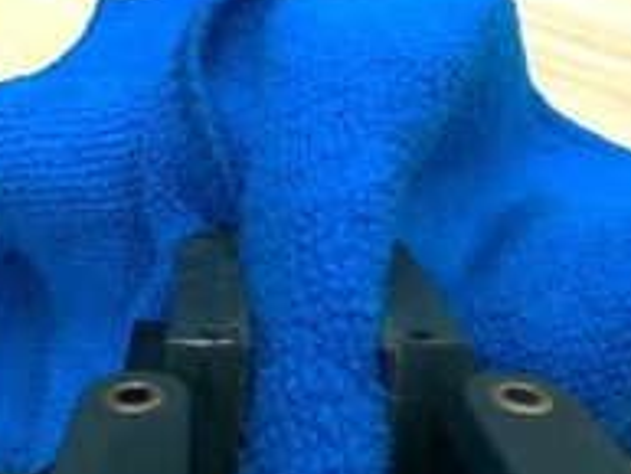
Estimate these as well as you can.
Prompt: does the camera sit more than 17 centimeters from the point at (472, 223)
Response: no

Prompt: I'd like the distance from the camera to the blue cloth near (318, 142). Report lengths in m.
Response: about 0.092 meters

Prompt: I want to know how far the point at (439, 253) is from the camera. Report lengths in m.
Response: about 0.118 meters

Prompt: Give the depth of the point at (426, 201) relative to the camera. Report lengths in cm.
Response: about 11.8 centimeters

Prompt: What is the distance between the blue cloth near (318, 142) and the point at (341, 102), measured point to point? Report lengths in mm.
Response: about 7 millimeters

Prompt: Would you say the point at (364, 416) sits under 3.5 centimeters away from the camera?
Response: no

